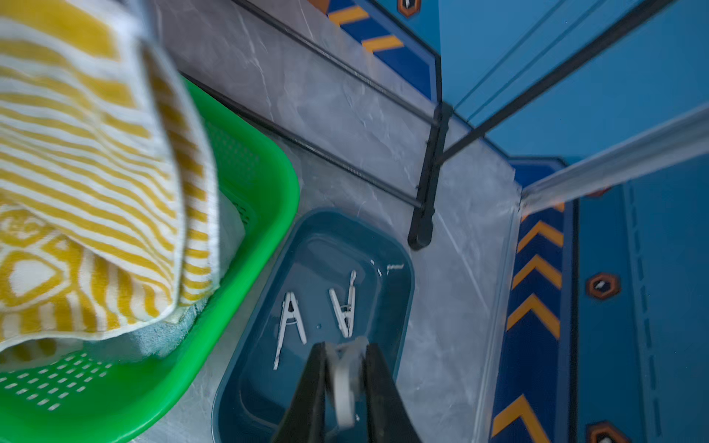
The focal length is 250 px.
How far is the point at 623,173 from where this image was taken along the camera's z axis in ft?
1.446

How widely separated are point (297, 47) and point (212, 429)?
514 millimetres

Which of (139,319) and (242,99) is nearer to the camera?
(139,319)

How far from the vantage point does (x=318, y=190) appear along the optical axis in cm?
38.0

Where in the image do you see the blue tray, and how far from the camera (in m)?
(318, 285), 0.331 m

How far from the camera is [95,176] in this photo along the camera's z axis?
15.1 centimetres

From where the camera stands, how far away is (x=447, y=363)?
0.370 metres

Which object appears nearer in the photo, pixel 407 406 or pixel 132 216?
pixel 132 216

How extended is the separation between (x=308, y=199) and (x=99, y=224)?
0.756 ft

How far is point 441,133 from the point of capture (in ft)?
1.597

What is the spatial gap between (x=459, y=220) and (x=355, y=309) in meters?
0.262

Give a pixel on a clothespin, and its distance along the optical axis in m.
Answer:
(345,383), 0.076 m

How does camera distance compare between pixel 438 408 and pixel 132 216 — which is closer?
pixel 132 216

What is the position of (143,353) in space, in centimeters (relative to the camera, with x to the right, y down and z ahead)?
(-19.3, 12.1, 23.5)

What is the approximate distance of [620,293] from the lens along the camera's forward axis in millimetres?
364

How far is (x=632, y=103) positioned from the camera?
1.319ft

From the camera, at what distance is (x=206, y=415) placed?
25.5 centimetres

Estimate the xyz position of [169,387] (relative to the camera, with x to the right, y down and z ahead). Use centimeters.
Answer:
(-12.9, 11.7, 18.0)

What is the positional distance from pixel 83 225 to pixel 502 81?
601 mm
